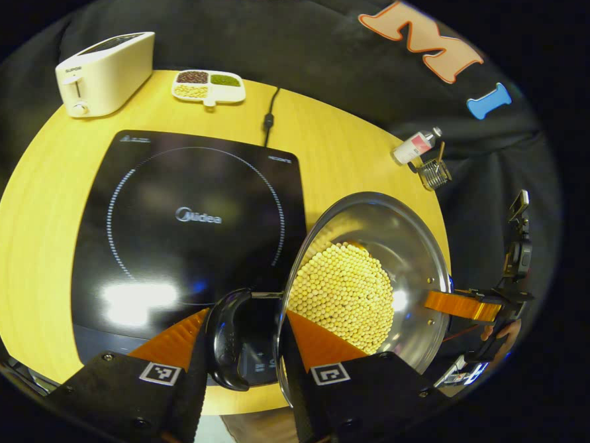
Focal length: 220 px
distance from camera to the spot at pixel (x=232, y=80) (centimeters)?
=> approx. 37.0cm
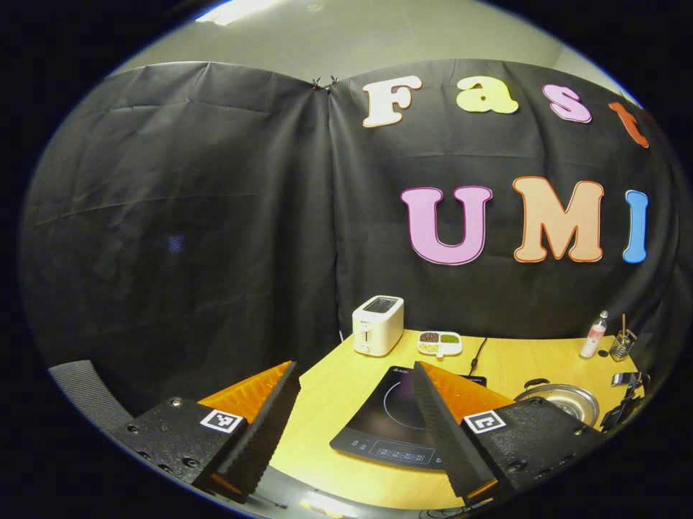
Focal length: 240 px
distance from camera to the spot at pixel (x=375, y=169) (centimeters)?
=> approx. 80.9cm
